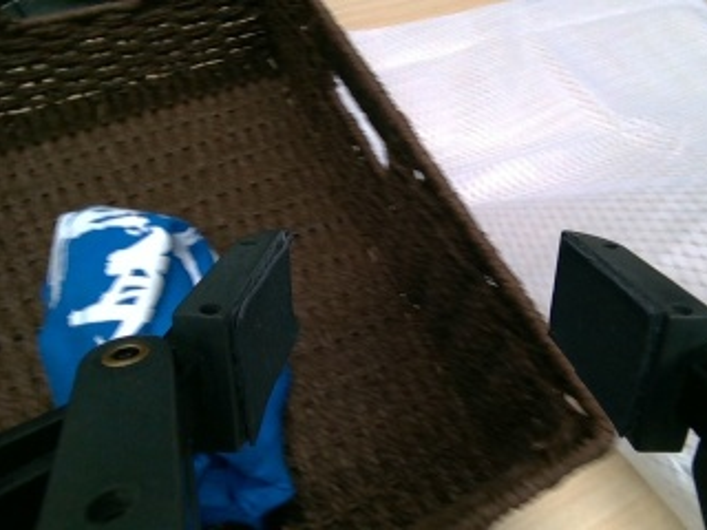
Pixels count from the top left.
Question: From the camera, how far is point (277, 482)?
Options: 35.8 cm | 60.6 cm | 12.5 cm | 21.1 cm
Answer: 21.1 cm

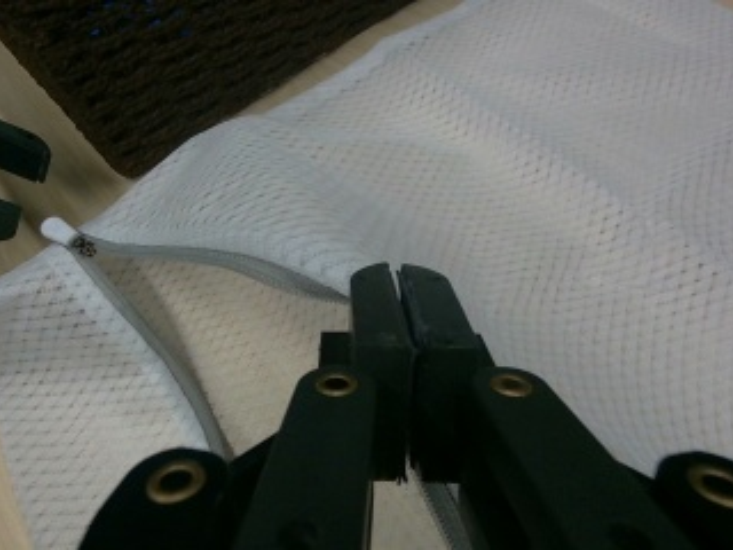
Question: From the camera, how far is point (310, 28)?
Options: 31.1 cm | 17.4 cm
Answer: 31.1 cm

